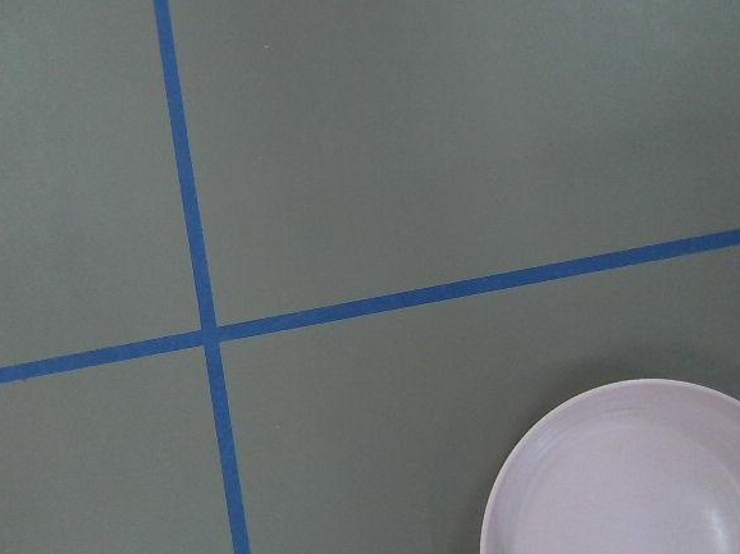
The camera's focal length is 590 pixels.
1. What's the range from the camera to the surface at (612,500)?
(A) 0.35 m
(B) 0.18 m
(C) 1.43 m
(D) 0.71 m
A
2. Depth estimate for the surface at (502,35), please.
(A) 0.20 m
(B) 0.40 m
B
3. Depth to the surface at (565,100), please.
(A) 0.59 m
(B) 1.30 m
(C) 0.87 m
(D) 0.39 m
D
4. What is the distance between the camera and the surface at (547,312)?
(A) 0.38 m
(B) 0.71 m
A
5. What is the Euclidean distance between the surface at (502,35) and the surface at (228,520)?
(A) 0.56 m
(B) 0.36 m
B
